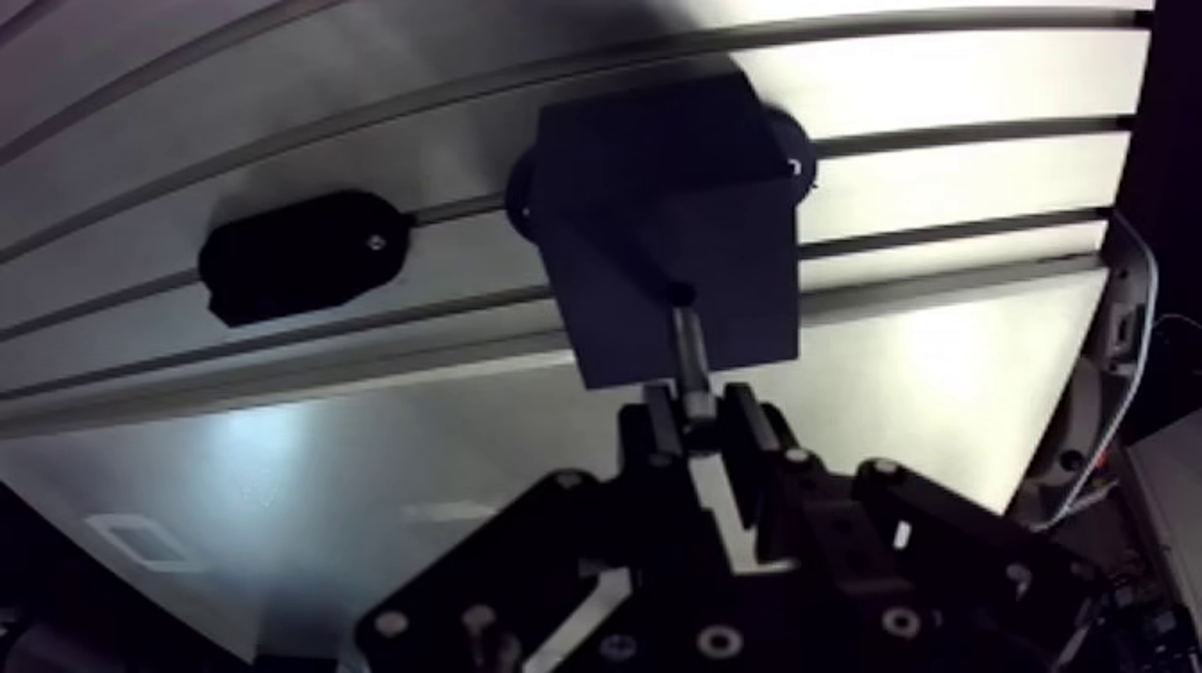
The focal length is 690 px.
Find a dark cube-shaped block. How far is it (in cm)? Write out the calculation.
Location: (666, 233)
Opposite edges: (537, 250), (794, 211)
Size in the image = √((794 − 537)² + (250 − 211)²) = 260 px
True size ≈ 7.4 cm
Distance = focal length × true size ÷ size in the image = 690 × 7.4 ÷ 260 = 19.6 cm
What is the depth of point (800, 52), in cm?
21.6
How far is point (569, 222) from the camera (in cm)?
18.9
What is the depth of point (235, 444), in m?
0.372
